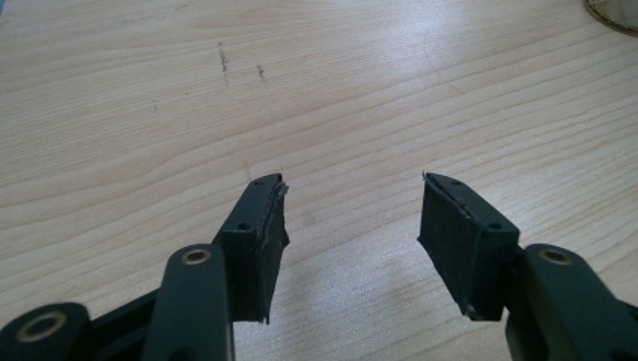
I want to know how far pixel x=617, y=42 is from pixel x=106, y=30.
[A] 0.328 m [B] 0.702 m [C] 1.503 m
A
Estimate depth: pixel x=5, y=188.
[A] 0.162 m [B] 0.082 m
A
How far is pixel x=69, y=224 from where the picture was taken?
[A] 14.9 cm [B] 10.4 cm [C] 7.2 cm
A
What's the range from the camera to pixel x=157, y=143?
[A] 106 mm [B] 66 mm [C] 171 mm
C
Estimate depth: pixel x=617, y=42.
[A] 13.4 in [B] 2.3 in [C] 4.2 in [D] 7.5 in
D
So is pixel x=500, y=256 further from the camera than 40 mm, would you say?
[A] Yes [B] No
A
